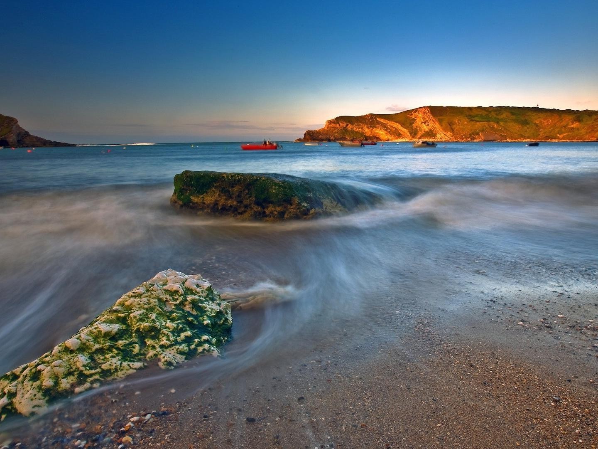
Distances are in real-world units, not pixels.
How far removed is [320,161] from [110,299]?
32.4 meters

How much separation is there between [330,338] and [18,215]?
982 centimetres

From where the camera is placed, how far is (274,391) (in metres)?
2.28

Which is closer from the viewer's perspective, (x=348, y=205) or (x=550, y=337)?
(x=550, y=337)

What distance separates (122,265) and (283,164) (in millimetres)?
27460

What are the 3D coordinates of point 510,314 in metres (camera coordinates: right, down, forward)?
(1.94, 0.82, 3.17)

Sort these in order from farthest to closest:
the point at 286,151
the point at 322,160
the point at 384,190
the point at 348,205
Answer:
1. the point at 286,151
2. the point at 322,160
3. the point at 384,190
4. the point at 348,205

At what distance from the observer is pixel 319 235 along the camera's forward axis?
270 inches

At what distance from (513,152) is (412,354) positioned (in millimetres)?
61561

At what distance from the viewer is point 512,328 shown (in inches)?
114

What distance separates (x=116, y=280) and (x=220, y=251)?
1.51 m

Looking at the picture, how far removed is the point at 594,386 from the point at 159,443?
2525 millimetres

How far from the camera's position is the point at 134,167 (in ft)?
88.9

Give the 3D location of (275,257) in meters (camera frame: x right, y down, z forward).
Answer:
(-0.36, 0.51, 5.55)

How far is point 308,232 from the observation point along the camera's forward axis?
7.01 m

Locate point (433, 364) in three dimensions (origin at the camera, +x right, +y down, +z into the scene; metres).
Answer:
(0.96, 1.00, 2.48)

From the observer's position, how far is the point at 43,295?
14.7ft

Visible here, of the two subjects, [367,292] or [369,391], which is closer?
[369,391]

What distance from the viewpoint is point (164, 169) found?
1002 inches

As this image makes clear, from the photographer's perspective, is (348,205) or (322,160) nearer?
(348,205)

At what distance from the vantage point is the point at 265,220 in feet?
25.6

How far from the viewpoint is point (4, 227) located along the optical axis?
26.5 ft

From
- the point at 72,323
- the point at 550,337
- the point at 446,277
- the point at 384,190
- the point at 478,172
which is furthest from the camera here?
the point at 478,172
